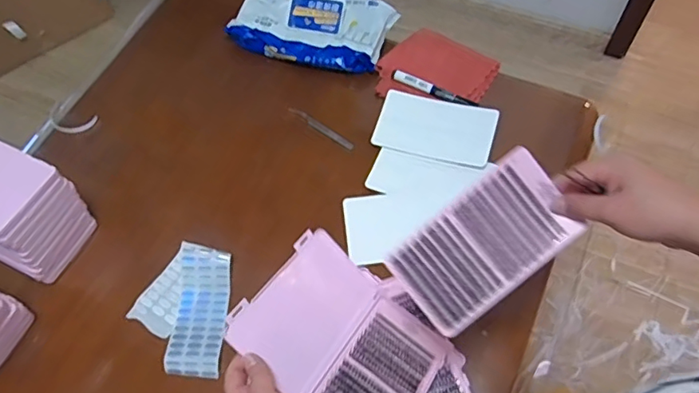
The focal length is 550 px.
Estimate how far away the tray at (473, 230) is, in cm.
53.3
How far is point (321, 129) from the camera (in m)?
0.857
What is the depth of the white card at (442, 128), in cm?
82.0
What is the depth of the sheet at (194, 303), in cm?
72.3
